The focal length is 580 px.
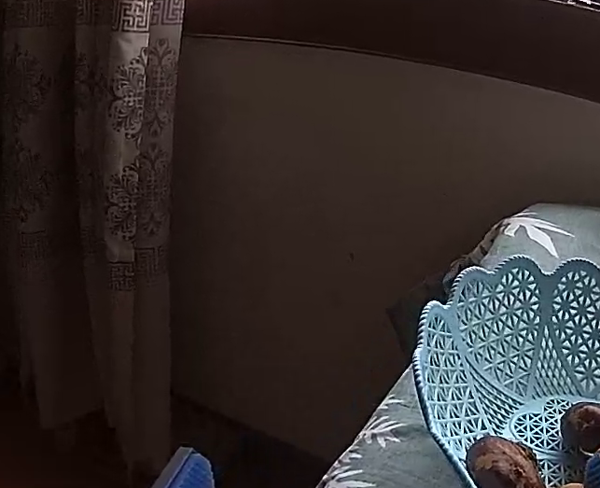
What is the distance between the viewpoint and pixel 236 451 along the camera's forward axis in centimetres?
115.2

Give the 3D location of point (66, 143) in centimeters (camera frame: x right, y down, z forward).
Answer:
(-40.9, -18.0, 93.5)

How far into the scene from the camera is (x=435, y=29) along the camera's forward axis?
70.1 cm

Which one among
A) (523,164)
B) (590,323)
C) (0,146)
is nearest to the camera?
(590,323)

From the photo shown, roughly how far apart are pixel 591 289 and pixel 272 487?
36.80 inches

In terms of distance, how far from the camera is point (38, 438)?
1.164 metres

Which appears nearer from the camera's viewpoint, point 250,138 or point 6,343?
point 250,138

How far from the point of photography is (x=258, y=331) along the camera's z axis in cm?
102.9

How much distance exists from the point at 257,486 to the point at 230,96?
2.436 feet

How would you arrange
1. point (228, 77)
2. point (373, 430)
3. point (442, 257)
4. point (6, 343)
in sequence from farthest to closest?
point (6, 343)
point (228, 77)
point (442, 257)
point (373, 430)

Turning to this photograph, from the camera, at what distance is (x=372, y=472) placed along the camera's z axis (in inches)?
9.64

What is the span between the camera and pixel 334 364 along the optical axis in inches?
37.94

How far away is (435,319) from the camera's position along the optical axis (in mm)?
255

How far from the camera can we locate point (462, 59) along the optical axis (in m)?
0.695

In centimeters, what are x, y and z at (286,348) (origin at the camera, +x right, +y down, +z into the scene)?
(-2.5, 18.4, 100.8)

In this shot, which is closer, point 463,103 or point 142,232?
point 463,103

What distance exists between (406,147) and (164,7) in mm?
418

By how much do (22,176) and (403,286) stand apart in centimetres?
67.3

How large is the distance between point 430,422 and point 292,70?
70.5cm

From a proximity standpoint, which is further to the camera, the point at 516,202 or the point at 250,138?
the point at 250,138

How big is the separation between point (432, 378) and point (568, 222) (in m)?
0.350

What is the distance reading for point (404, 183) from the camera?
79.1 cm

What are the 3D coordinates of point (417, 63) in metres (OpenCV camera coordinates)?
(0.149, -0.242, 0.729)
